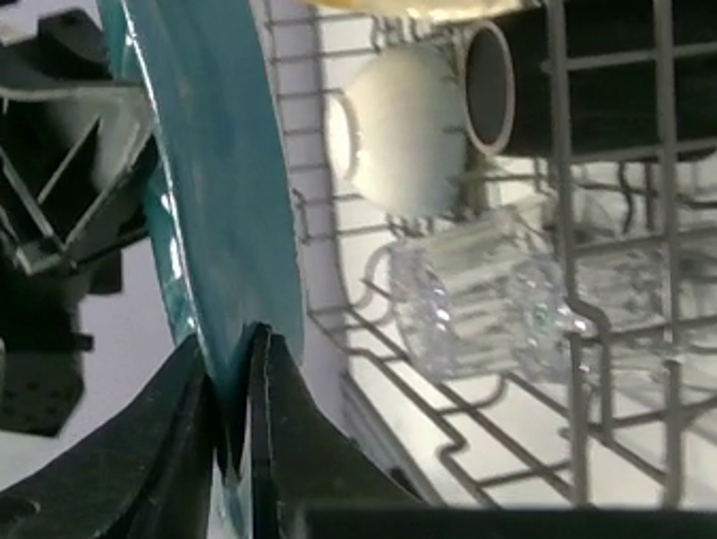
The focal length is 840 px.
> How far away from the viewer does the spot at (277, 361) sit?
about 123 millimetres
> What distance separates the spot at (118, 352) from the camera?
about 937 millimetres
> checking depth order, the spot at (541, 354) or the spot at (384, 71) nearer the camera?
the spot at (541, 354)
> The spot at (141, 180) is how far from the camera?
about 290 millimetres
